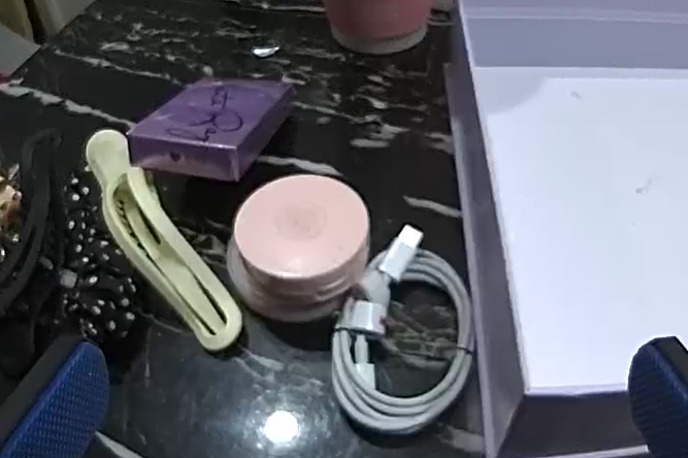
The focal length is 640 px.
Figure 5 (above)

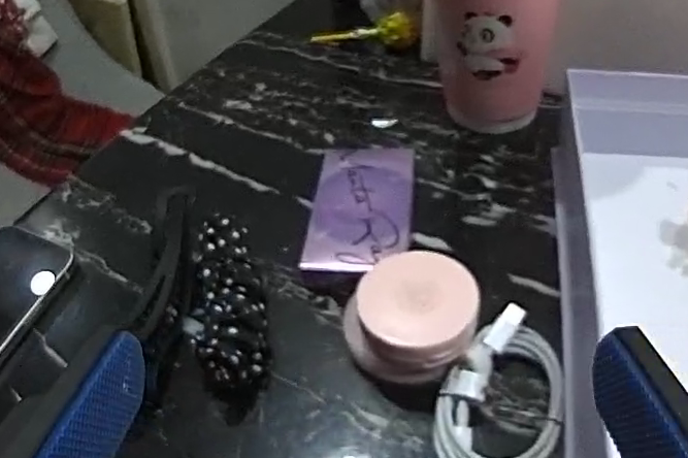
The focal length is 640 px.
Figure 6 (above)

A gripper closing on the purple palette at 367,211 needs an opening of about 0.052 m.
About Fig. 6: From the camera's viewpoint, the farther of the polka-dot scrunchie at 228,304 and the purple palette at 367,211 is the purple palette.
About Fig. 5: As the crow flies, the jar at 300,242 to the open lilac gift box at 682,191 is 0.180 m.
